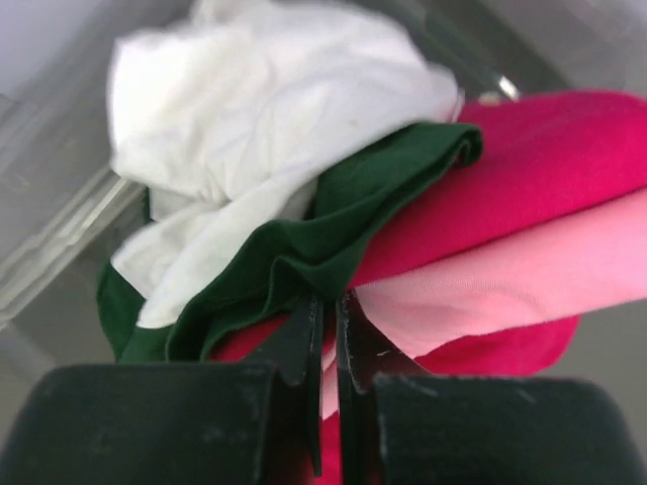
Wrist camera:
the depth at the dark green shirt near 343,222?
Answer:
12.9 cm, roughly.
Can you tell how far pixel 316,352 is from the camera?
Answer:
That's 8.6 cm.
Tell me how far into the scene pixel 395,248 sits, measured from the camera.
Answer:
The depth is 13.3 cm.
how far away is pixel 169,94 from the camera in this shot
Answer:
About 24.1 cm.
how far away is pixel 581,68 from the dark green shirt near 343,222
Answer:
Around 29.6 cm, point to point.
